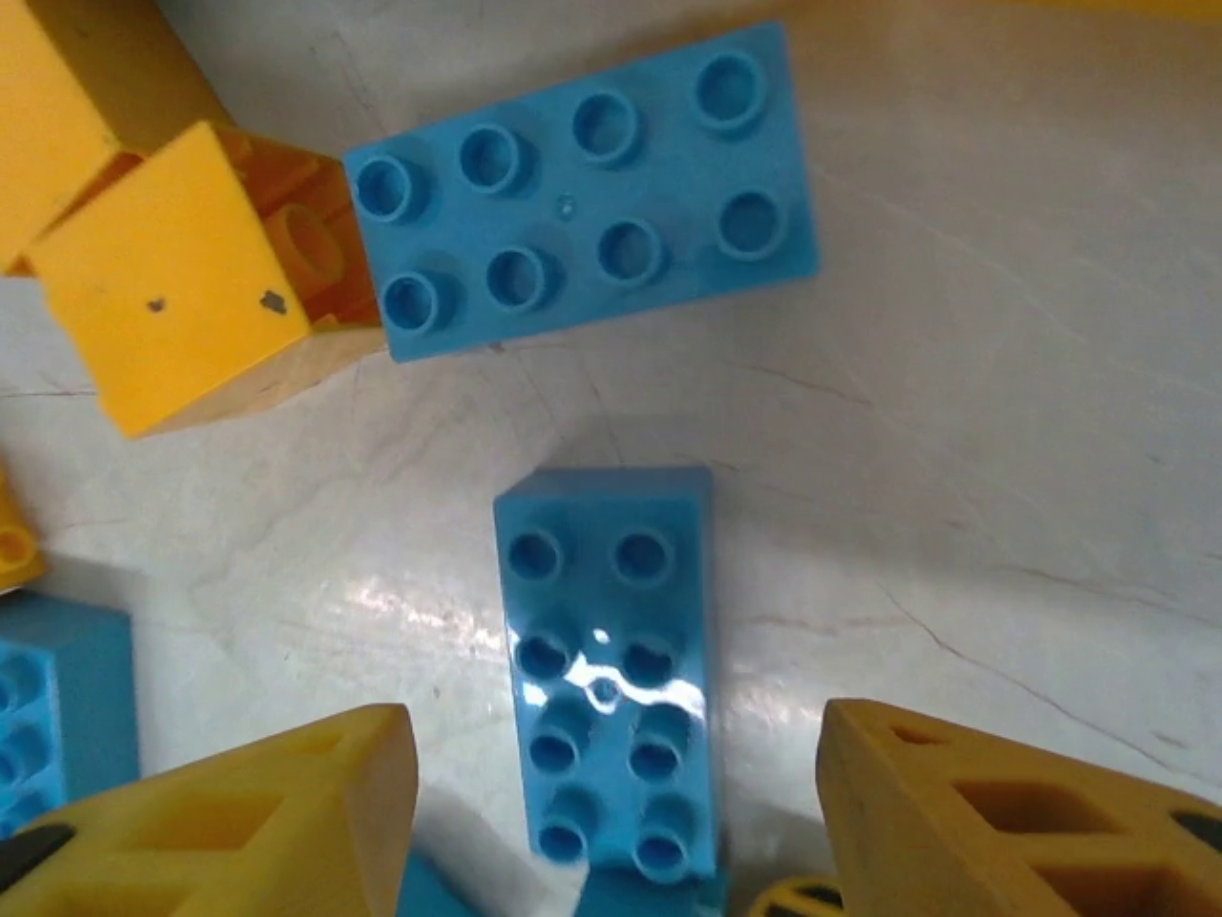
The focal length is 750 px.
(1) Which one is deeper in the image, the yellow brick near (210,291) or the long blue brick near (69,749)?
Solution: long blue brick
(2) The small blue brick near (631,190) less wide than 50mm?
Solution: yes
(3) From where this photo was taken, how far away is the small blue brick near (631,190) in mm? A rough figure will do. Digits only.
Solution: 99
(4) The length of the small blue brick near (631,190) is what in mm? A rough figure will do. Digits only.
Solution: 62
